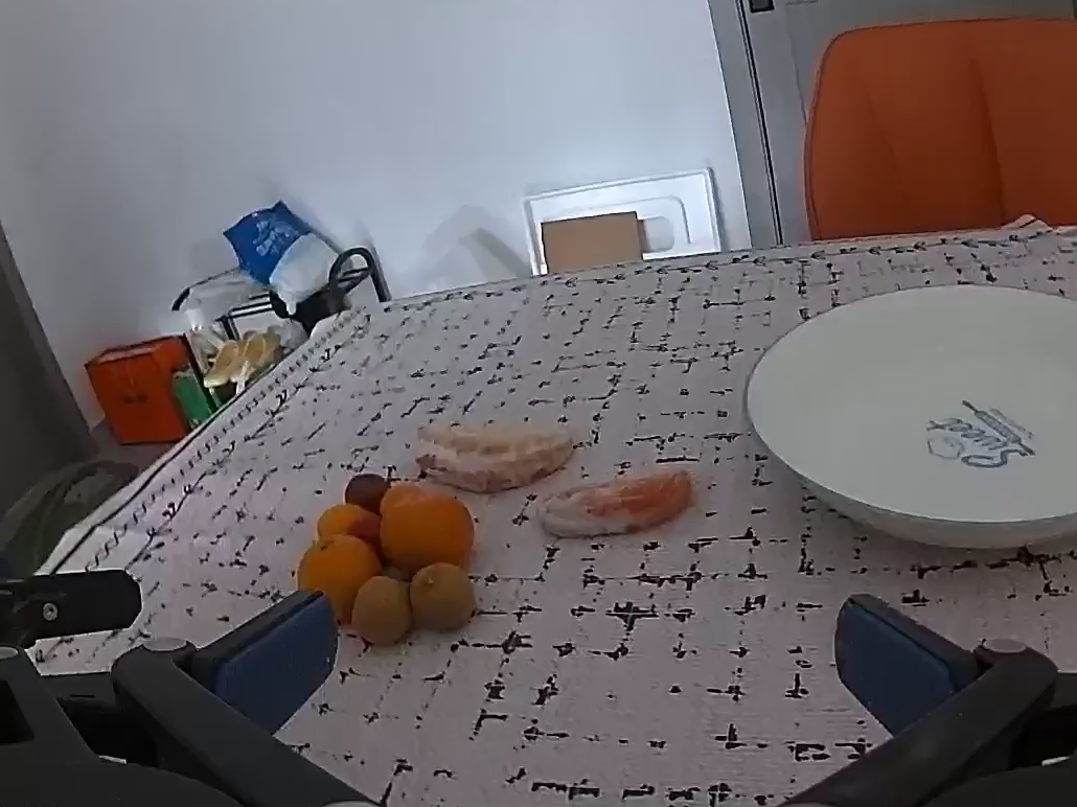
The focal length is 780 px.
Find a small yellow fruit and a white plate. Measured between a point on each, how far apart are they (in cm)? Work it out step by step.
Small yellow fruit: pixel (440, 591), depth ~ 29.5 cm
White plate: pixel (945, 416), depth ~ 34.1 cm
Difference in the image plane ~ 23.6 cm
Depth difference = 34.1 - 29.5 = 4.6 cm
Distance = sqrt(difference in the image plane**2 + depth difference**2) = sqrt(23.6**2 + 4.6**2) = 24.0 cm
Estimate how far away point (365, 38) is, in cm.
174.2
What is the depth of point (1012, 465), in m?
0.30
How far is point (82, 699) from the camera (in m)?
0.07
